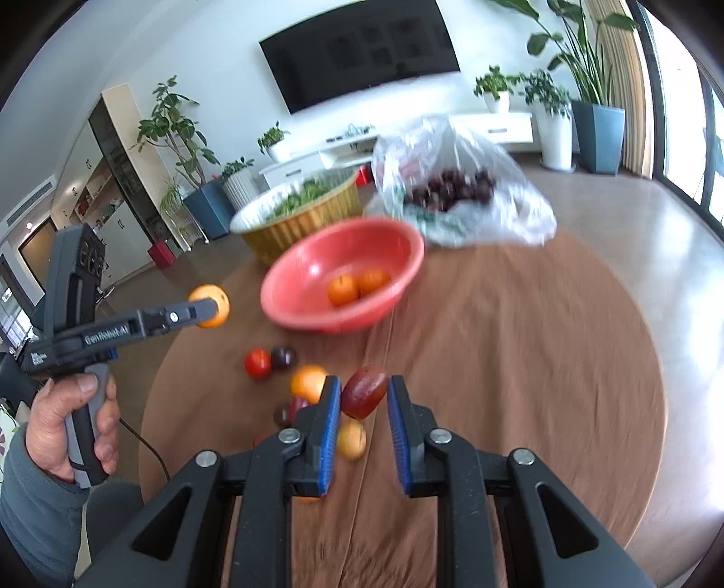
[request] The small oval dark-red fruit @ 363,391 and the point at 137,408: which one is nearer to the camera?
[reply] The nearer one is the small oval dark-red fruit @ 363,391.
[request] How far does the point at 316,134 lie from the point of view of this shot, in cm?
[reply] Roughly 189.2 cm from the viewpoint.
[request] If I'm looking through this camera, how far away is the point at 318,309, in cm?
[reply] Somewhere near 34.3 cm.
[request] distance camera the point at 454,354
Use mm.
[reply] 245 mm, roughly.
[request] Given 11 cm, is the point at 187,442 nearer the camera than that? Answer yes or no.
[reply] no
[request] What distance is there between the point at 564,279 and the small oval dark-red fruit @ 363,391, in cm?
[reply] The distance is about 28.0 cm.
